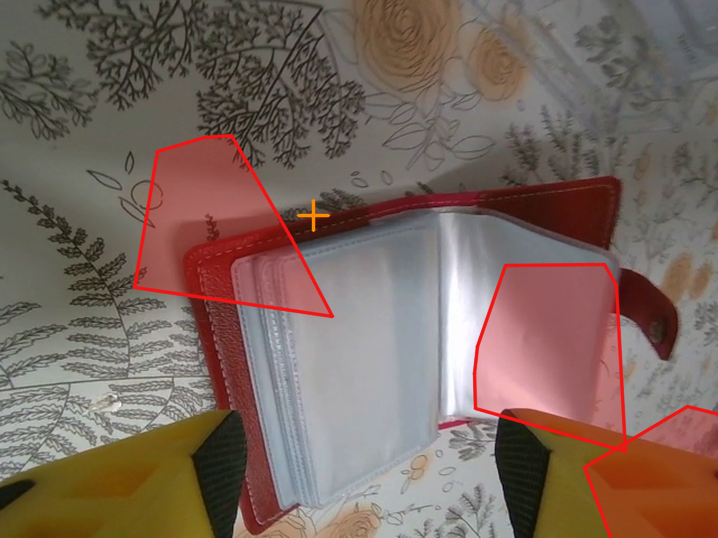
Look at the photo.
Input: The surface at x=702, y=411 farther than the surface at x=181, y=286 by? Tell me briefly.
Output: 28.0 cm more distance.
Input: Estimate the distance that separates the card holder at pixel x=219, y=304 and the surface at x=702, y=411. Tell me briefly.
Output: About 46.7 cm.
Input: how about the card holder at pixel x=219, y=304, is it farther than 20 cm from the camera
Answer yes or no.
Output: No
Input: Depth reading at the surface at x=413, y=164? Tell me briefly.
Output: Depth: 14.8 cm.
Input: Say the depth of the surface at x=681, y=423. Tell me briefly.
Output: About 37.8 cm.
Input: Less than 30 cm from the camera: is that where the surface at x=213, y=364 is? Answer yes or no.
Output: Yes
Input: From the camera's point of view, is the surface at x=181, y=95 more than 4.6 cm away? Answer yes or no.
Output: Yes
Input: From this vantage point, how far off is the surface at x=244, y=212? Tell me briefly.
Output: 12.3 cm from the camera.
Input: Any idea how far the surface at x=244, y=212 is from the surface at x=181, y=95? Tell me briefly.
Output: It comes to 3.3 cm.
